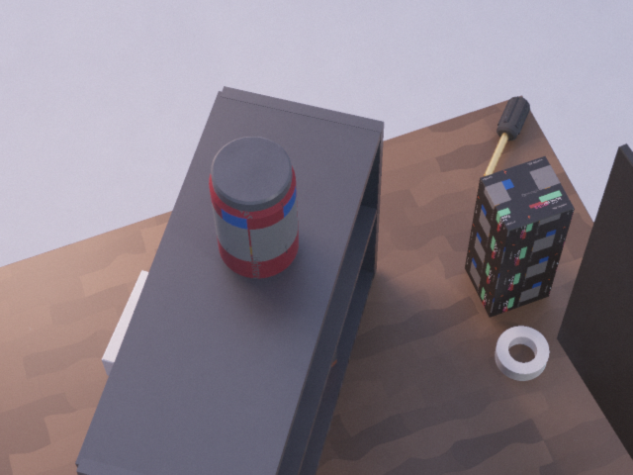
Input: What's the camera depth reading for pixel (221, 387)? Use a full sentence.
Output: In camera coordinates, pixel (221, 387) has a depth of 1.2 meters.
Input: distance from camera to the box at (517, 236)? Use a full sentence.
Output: From the viewpoint of this photo, the box at (517, 236) is 1.4 meters away.
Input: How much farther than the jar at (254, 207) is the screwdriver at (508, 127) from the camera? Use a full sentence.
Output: How much farther the screwdriver at (508, 127) is than the jar at (254, 207) from the camera: 0.5 meters.
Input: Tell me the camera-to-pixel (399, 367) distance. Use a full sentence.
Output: The distance from the camera to pixel (399, 367) is 1.5 meters.
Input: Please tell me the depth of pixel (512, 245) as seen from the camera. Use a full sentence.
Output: The range from the camera to pixel (512, 245) is 1.4 meters.
